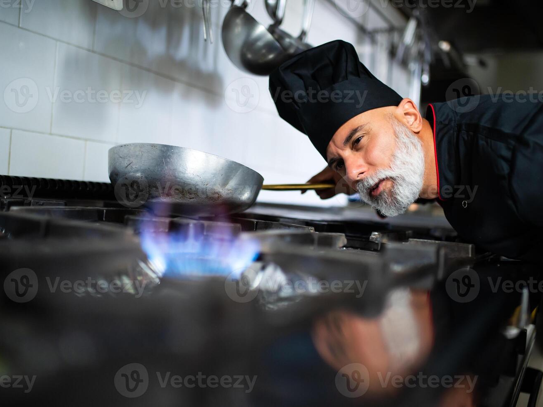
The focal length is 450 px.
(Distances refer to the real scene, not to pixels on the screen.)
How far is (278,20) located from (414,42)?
1.47 meters

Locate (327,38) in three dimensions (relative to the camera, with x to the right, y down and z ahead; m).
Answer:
(0.22, -0.64, 1.75)

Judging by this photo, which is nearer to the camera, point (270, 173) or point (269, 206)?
point (269, 206)

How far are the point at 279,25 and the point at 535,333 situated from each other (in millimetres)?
910

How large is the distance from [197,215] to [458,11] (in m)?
1.83

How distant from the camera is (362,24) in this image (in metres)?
2.06

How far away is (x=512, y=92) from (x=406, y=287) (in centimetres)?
275

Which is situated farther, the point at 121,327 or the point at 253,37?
the point at 253,37

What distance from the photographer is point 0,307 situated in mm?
240

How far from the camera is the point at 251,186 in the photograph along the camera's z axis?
63 cm

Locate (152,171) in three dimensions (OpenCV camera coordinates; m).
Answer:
(-0.15, -0.04, 0.55)

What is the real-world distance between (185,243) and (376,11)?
6.60 feet

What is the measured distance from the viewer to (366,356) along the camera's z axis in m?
0.21

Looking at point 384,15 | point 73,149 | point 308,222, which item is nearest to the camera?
point 308,222

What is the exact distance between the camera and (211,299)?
0.96ft

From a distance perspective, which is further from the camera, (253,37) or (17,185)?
(253,37)

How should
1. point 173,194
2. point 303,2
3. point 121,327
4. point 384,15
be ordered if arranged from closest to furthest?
point 121,327 → point 173,194 → point 303,2 → point 384,15

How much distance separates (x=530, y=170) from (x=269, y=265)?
0.40m

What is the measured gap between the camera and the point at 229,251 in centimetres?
42

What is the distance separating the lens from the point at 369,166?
81 centimetres

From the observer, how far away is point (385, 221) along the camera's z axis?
119 cm

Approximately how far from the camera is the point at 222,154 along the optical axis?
1254mm

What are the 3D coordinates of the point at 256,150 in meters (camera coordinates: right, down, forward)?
(-0.05, -0.17, 1.42)
